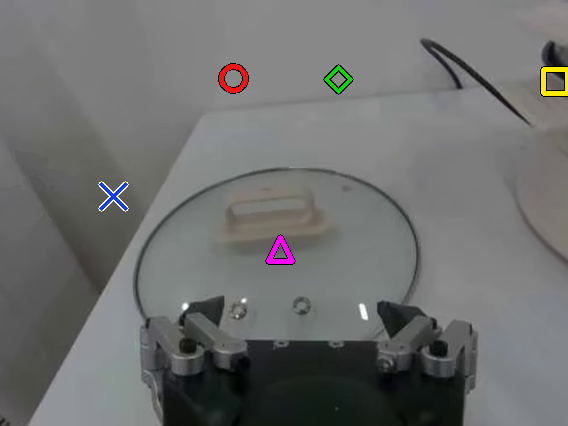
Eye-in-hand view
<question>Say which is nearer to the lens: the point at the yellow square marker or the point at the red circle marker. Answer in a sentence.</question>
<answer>For the point at the yellow square marker versus the point at the red circle marker, closer to the camera is the point at the yellow square marker.</answer>
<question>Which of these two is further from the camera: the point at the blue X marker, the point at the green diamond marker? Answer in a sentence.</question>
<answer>Looking at the point at the blue X marker and the point at the green diamond marker, the one further back is the point at the blue X marker.</answer>
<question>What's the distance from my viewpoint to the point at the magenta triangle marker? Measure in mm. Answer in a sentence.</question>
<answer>The image puts the point at the magenta triangle marker at a depth of 382 mm.</answer>
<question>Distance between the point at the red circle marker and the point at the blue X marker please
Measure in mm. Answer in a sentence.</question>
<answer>A straight line from the point at the red circle marker to the point at the blue X marker would be 372 mm long.</answer>
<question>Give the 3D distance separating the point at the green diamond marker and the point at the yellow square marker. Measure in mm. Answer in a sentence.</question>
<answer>In the real scene, the point at the green diamond marker and the point at the yellow square marker are separated by 392 mm, point to point.</answer>
